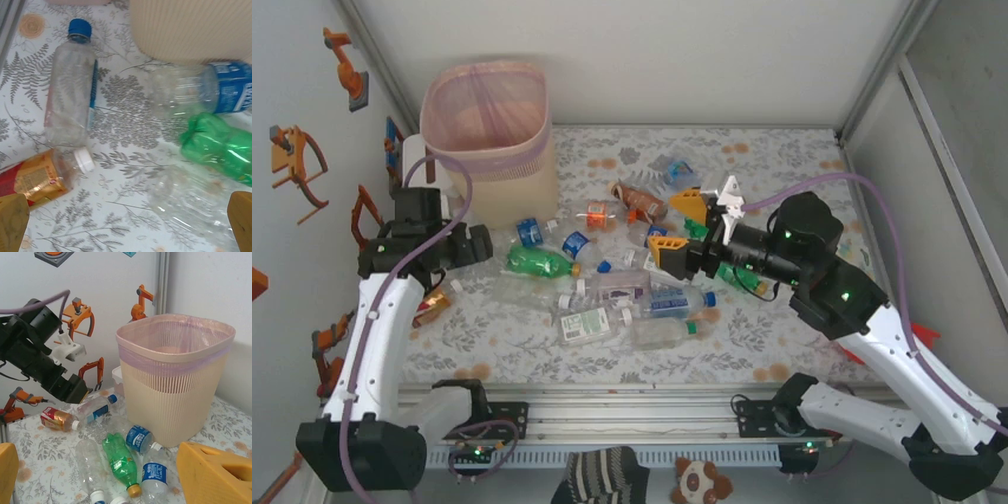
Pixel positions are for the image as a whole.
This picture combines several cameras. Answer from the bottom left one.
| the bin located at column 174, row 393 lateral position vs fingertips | 17.5 centimetres right |
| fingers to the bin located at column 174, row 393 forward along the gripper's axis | 32.9 centimetres |
